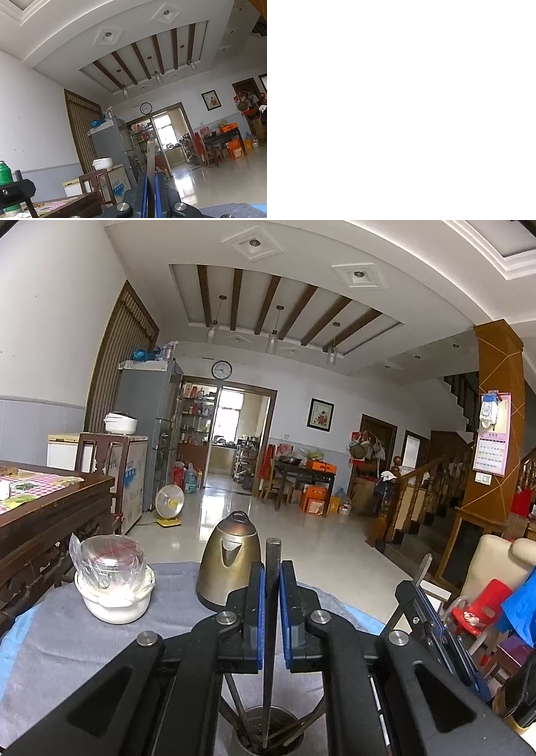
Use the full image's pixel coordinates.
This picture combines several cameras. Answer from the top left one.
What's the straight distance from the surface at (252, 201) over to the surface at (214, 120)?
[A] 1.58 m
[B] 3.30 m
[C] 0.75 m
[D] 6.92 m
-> B
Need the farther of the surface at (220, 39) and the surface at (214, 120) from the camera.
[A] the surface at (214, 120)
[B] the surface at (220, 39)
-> A
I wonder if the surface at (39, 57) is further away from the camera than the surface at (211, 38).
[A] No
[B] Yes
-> A
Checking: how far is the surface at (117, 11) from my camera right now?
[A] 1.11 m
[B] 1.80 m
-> B
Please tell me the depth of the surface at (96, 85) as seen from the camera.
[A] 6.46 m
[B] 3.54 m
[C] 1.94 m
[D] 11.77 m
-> B
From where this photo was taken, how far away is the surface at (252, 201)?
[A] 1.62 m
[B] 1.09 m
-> B
